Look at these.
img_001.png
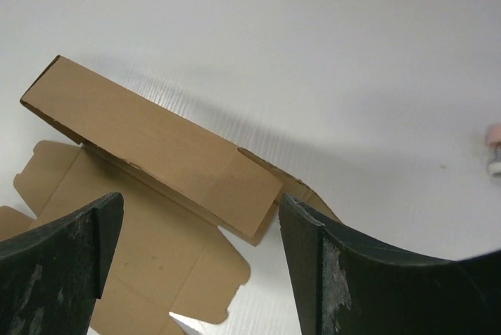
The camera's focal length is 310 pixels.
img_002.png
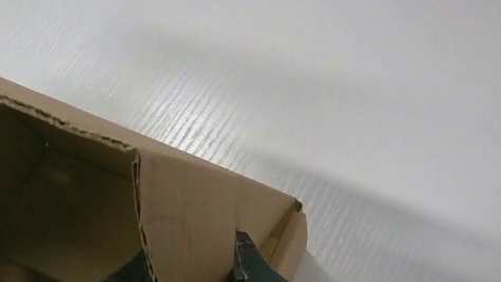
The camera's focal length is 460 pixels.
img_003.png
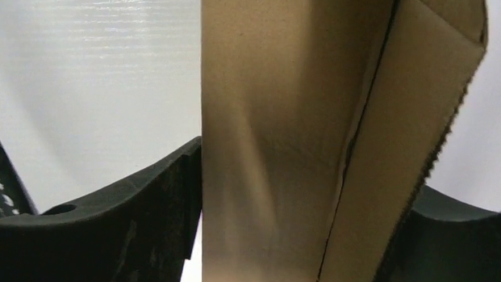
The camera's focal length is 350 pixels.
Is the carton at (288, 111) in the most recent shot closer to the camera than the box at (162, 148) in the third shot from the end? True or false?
true
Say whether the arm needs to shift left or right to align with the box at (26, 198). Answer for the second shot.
left
